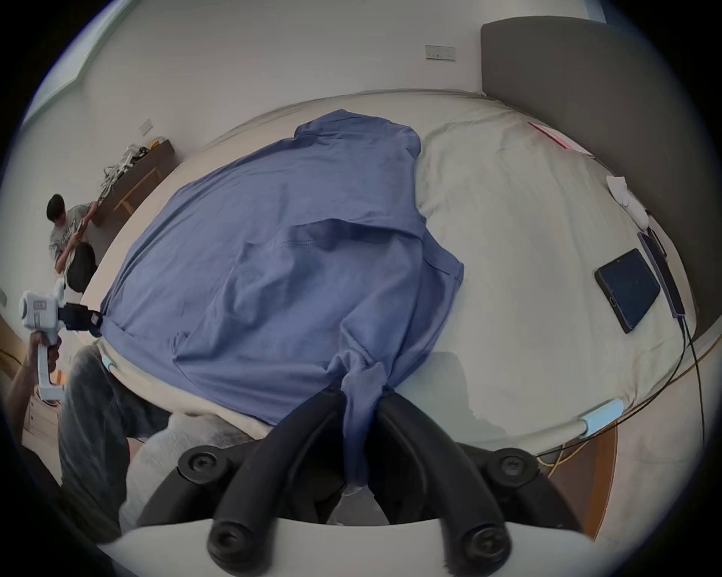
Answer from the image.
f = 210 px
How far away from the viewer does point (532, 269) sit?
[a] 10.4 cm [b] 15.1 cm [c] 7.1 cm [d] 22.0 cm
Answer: b
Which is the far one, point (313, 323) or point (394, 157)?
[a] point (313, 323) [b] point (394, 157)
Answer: b
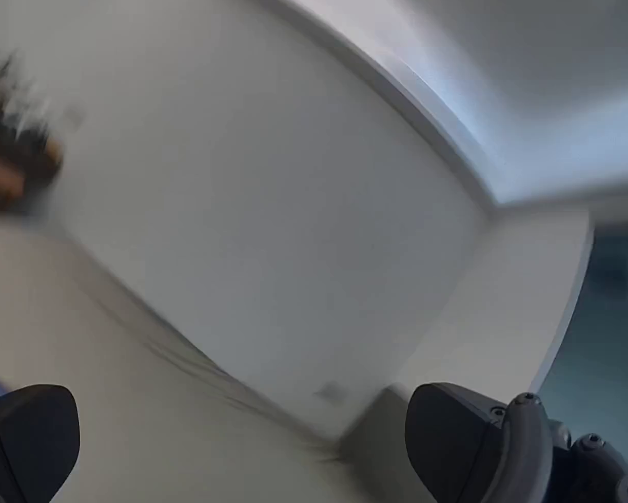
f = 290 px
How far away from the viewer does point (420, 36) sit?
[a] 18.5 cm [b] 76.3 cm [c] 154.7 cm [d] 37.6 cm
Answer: c
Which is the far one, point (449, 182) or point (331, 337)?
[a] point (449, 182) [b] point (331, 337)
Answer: a
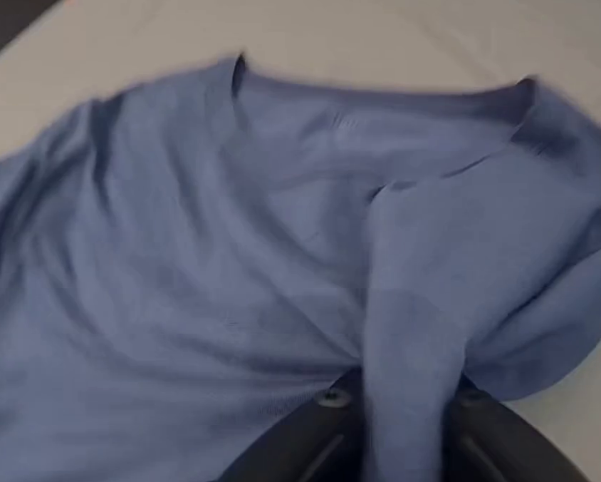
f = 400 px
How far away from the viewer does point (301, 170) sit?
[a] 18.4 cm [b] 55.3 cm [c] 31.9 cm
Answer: a
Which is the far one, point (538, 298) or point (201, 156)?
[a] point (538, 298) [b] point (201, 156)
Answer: b
